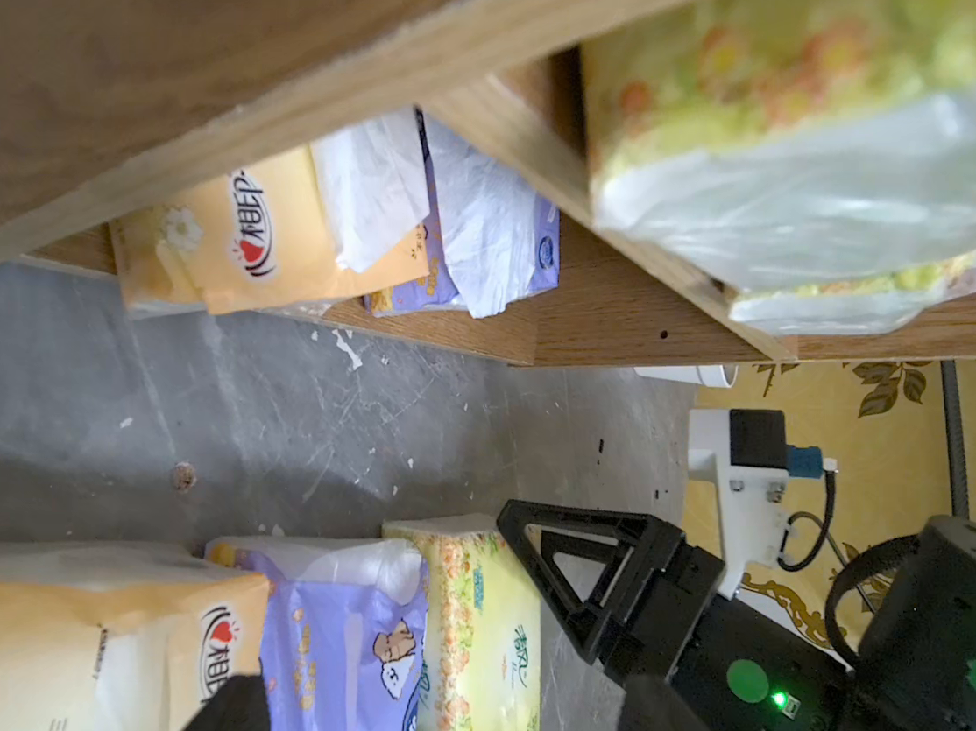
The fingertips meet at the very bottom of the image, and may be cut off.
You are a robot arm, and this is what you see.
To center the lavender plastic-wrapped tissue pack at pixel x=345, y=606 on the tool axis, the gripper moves 3.3cm left and 8.0cm down.
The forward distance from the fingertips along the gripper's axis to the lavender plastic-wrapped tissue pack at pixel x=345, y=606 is 9.5cm.
